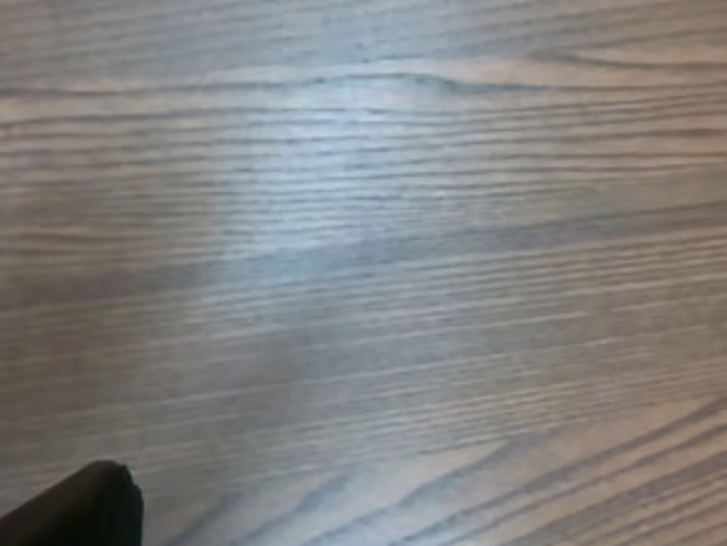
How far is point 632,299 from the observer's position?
0.361 meters

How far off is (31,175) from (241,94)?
0.082 meters

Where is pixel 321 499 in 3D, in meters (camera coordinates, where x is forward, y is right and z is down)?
(0.342, -0.016, 0.091)

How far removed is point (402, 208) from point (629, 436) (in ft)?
0.481

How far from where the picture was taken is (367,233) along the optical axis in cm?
33.7

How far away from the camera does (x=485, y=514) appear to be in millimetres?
355

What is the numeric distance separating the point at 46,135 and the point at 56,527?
259 mm

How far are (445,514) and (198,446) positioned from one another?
10.6 cm

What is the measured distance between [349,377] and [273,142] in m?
0.099

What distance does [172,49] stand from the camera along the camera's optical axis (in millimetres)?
319

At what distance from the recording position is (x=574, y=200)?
353 millimetres

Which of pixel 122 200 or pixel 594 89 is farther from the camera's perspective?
pixel 594 89

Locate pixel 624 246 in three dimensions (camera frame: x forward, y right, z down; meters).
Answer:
(0.359, 0.118, -0.012)

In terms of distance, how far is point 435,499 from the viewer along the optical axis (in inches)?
13.80

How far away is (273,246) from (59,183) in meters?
0.082

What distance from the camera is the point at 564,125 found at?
35.0 cm

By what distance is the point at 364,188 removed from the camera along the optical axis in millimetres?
336

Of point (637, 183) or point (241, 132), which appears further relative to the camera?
point (637, 183)

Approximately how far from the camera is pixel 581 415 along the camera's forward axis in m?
0.360

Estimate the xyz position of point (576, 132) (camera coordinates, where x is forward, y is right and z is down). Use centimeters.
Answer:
(35.1, 9.4, -6.2)
